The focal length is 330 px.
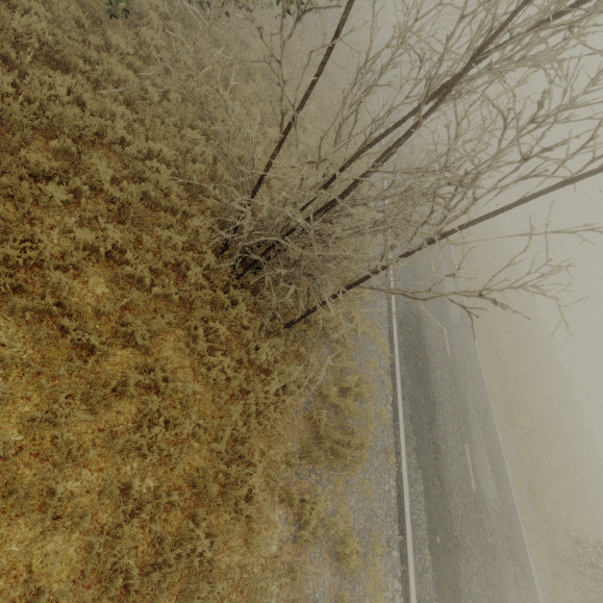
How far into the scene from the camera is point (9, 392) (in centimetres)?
426

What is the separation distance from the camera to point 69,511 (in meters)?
4.30

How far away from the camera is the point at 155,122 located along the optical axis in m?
7.98

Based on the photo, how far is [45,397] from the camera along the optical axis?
462cm

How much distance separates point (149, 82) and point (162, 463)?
8736mm

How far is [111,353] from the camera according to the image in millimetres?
5302

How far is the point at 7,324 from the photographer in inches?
184

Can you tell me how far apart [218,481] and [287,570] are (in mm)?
1959

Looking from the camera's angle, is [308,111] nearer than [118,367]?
No

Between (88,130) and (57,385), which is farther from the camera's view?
(88,130)

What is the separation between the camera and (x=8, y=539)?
385 centimetres

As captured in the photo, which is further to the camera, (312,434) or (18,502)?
(312,434)

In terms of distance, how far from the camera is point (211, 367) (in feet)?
21.4

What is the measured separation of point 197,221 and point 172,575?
596cm

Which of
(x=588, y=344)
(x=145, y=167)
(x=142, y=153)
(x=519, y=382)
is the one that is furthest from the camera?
(x=588, y=344)

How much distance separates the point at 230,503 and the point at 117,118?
7.50 metres

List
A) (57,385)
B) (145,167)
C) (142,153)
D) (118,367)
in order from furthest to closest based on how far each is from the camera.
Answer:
1. (142,153)
2. (145,167)
3. (118,367)
4. (57,385)

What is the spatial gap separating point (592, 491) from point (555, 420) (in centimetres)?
533

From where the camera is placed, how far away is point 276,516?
20.2ft

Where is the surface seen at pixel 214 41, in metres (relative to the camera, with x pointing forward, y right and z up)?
(11.54, -3.06, 9.08)

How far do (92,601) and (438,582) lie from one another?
7536mm

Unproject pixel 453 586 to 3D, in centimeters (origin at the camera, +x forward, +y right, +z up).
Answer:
(816, 368, -692)

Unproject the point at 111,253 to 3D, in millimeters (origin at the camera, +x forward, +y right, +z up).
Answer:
(5953, -3413, 863)
